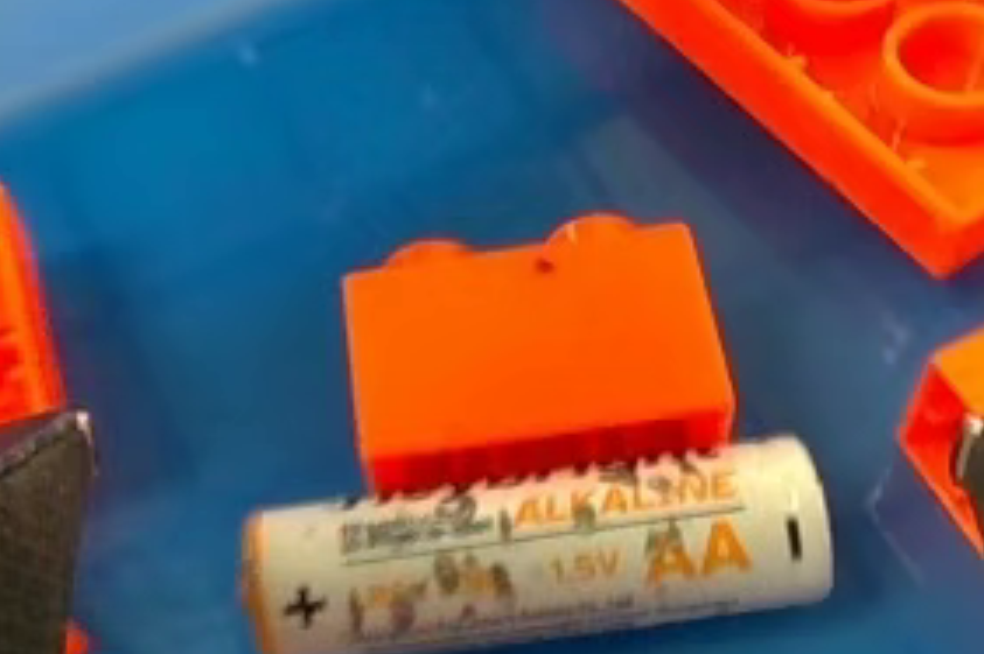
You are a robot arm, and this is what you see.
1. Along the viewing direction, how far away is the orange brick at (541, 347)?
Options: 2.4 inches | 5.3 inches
5.3 inches
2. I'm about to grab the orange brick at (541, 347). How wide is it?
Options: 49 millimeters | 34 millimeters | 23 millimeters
23 millimeters
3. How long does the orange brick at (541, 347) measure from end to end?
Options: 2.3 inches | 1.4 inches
1.4 inches
